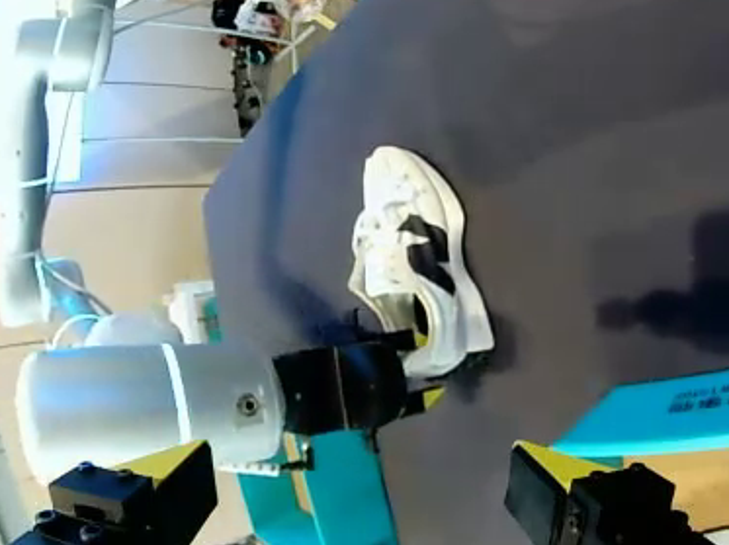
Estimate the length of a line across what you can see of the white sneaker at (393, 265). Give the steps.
True span ≈ 13.1 cm
Endpoints: (350, 276), (462, 249)
Apparent span = √((462 − 350)² + (276 − 249)²) = 115 px
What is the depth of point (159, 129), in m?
2.27
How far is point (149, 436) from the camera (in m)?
0.22
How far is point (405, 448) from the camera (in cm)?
59.5
